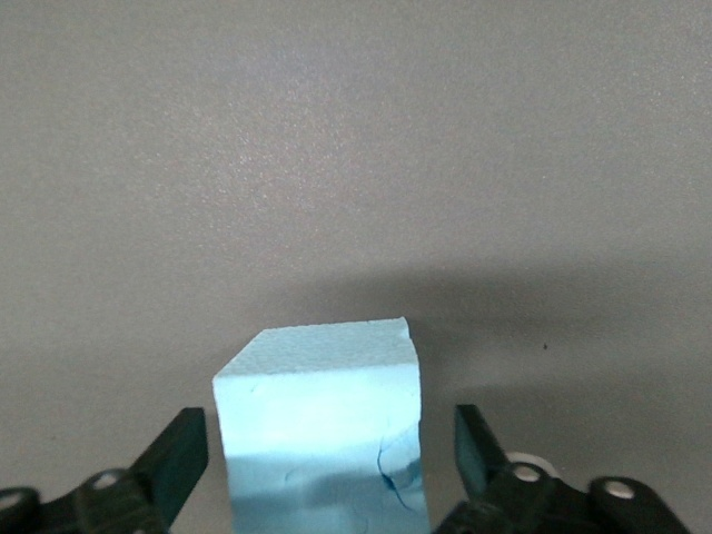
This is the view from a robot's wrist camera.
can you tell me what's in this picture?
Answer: a pale bluish-white block with a dark crack-like mark sits between two black gripper fingers on a plain grey surface.
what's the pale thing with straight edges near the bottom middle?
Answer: a block, maybe foam
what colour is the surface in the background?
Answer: it's a plain grey.
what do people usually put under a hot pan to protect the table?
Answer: a trivet
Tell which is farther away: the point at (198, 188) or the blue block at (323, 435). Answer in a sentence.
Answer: Of the point at (198, 188) and the blue block at (323, 435), the one farther from the camera is the point at (198, 188).
